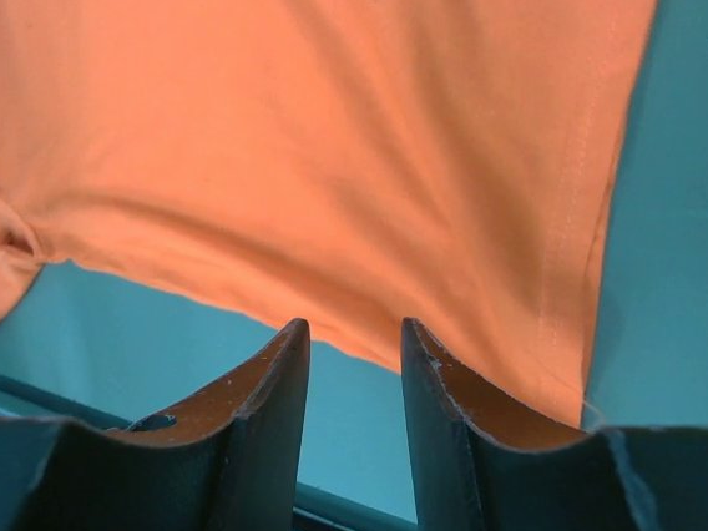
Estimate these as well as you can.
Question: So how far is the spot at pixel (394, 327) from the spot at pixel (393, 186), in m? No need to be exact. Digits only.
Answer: 0.07

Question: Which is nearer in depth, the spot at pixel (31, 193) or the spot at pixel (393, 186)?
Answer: spot at pixel (393, 186)

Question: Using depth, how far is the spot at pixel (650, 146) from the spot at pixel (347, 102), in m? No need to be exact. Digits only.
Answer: 0.13

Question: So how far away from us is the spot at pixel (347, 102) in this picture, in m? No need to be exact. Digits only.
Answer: 0.24

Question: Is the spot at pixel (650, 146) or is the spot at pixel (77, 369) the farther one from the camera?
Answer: spot at pixel (77, 369)

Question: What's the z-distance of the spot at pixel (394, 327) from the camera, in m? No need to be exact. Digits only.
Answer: 0.25

